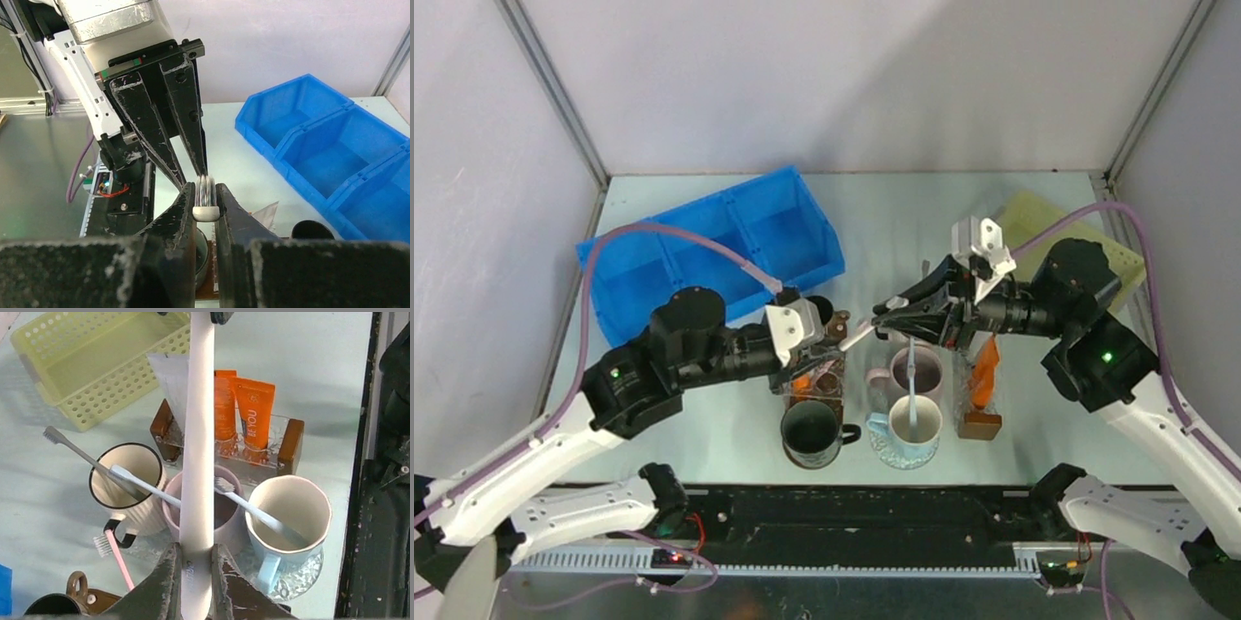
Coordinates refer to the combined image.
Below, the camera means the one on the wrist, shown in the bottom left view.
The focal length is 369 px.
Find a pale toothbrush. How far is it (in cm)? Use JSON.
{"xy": [197, 445], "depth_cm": 13.5}
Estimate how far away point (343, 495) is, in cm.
48.4
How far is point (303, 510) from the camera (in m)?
0.391
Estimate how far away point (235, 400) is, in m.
0.424
